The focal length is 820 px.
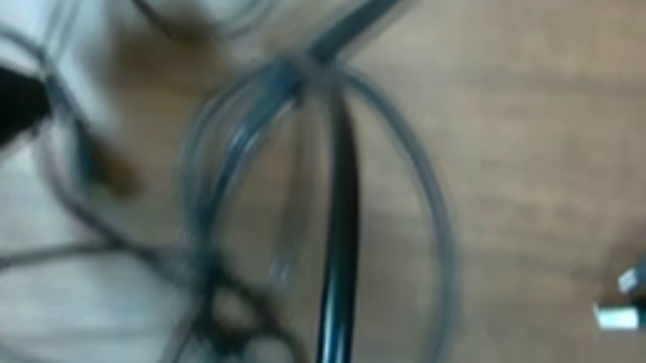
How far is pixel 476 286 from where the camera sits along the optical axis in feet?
1.038

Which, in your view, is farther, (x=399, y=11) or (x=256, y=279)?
(x=256, y=279)

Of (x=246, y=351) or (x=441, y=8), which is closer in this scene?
(x=441, y=8)

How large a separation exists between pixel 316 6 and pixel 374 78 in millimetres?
40

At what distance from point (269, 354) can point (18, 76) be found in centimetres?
15.1

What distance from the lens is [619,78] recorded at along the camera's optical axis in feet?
0.978

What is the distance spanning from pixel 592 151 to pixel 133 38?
0.671 ft

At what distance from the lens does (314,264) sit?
338mm

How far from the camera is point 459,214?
31.8cm

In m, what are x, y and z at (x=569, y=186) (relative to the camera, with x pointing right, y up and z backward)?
(0.092, -0.002, -0.304)

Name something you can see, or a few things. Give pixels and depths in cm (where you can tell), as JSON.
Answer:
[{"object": "knot", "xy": [259, 106], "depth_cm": 34.6}, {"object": "cable", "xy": [336, 231]}]

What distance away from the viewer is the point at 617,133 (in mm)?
299

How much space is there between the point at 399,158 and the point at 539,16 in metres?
0.078

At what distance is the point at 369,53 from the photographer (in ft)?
1.083

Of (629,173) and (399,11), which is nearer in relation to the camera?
(629,173)

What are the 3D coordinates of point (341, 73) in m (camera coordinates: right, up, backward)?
(0.008, 0.045, -0.334)

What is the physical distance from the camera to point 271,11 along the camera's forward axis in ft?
1.131

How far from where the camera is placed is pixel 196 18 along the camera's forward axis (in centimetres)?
35.7
